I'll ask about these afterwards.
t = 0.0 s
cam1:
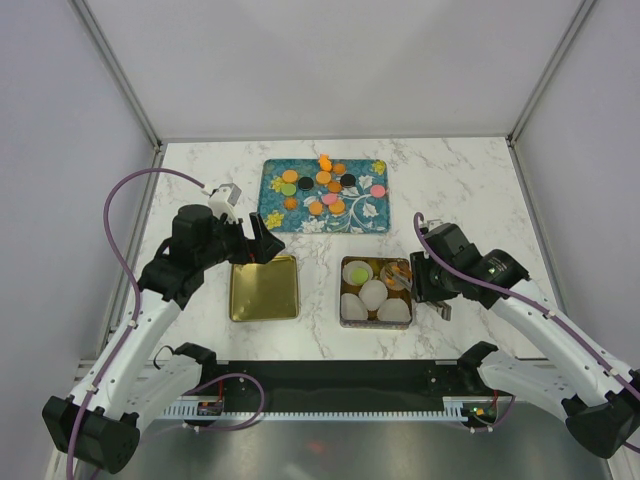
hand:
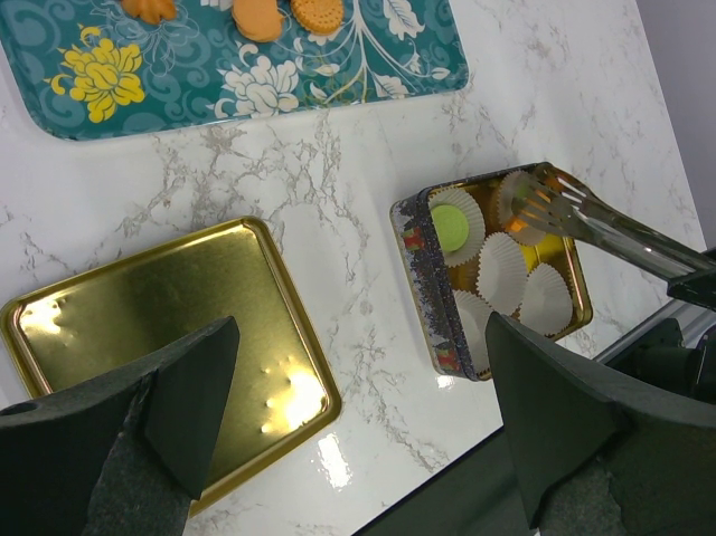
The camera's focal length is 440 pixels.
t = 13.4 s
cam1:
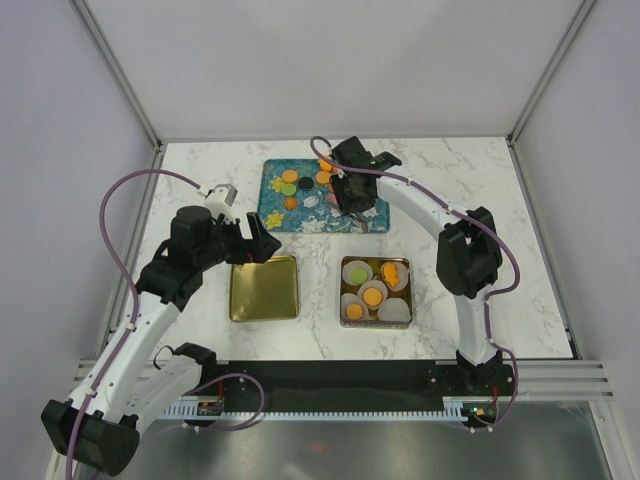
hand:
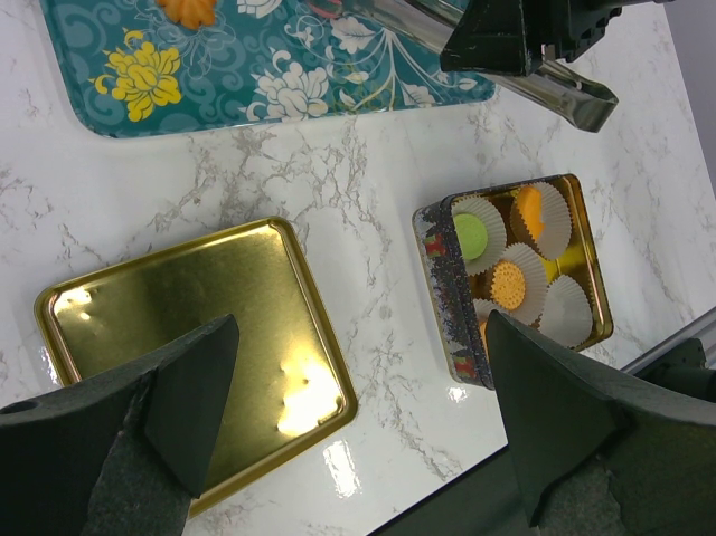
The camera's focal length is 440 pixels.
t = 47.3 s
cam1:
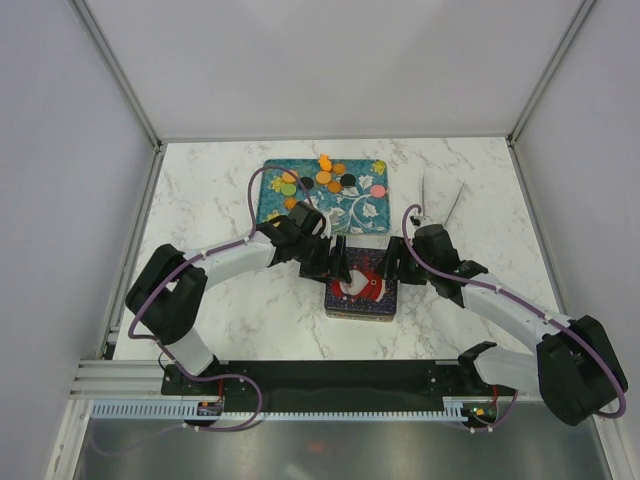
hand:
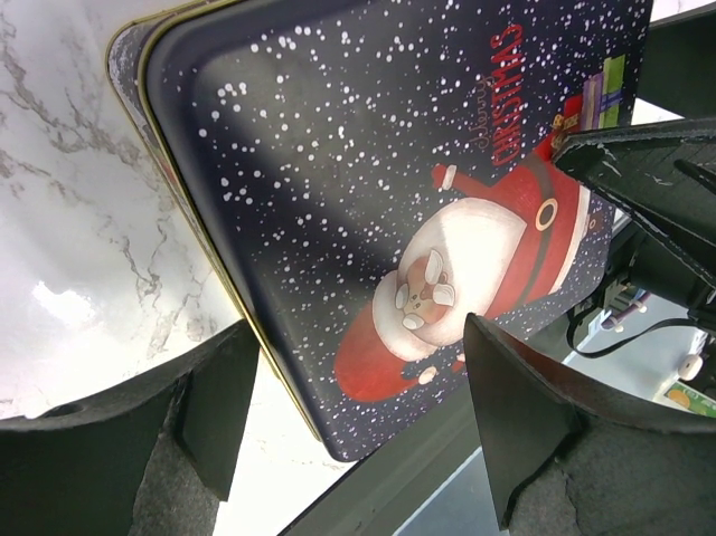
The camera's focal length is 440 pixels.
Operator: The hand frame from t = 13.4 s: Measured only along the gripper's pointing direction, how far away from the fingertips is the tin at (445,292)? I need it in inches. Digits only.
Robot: 5.9
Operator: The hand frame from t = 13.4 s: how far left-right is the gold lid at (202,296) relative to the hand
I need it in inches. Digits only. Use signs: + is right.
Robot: -4.6
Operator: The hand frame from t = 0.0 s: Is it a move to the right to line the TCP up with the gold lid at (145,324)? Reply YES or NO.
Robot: NO.
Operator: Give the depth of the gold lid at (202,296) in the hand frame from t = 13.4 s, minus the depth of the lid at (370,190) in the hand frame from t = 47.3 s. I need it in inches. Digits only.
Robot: 7.6
